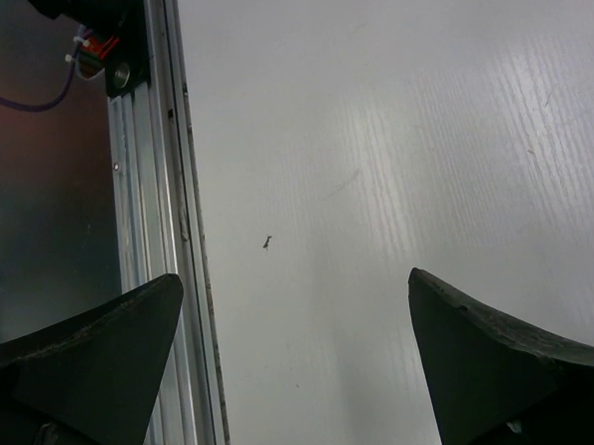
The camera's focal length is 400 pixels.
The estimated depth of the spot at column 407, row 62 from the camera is 27.5 cm.
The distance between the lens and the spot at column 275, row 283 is 32.0 cm.
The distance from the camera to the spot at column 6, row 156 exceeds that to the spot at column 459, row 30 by 37.5 cm.
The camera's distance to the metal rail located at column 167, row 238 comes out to 39.8 cm.
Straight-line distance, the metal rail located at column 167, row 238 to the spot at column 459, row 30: 31.0 cm.
